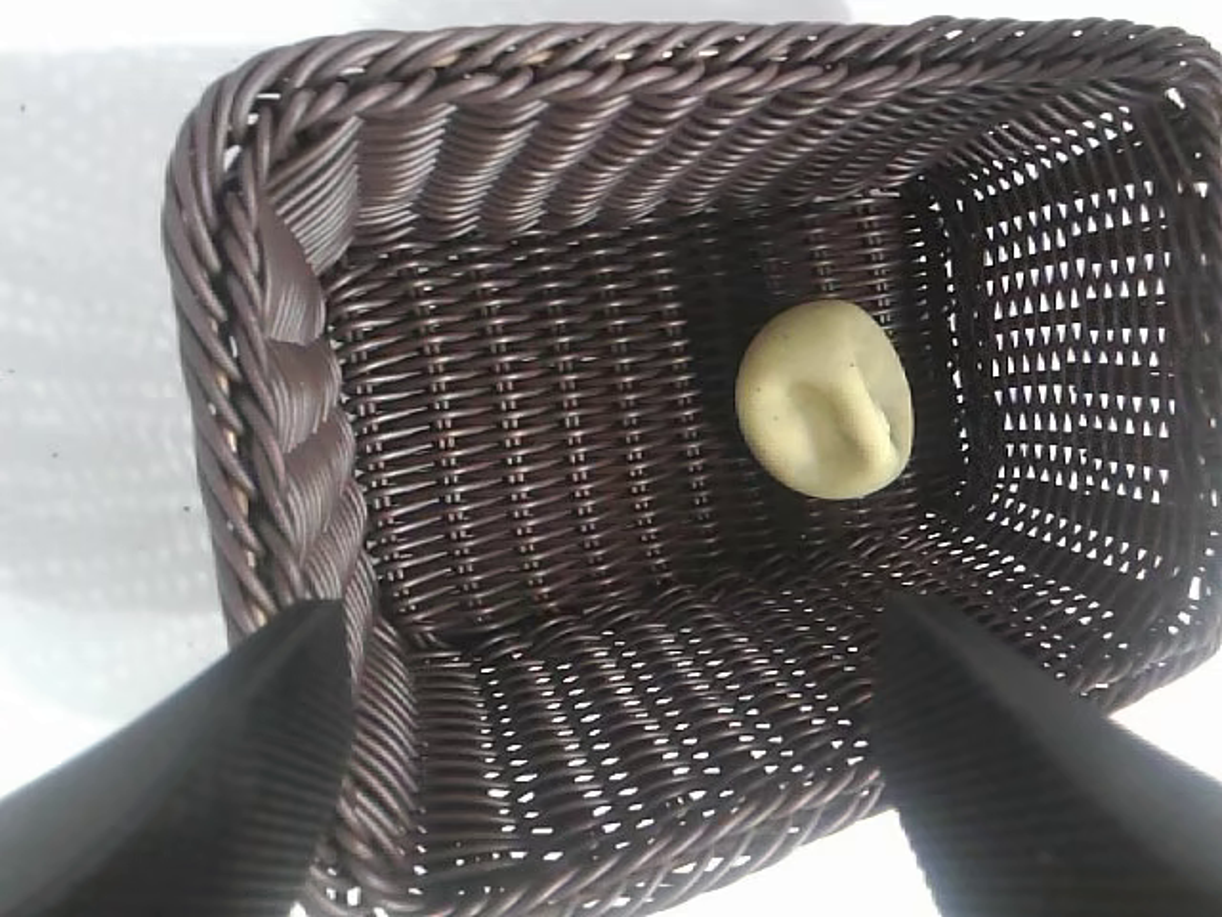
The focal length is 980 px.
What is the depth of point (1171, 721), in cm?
46.3
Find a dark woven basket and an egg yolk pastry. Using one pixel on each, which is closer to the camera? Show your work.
Dark woven basket: at (249, 384), depth ~ 18.2 cm
Egg yolk pastry: at (827, 400), depth ~ 31.5 cm
Depths: 18.2 < 31.5
Answer: dark woven basket
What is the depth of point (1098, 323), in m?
0.321
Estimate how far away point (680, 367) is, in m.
0.327
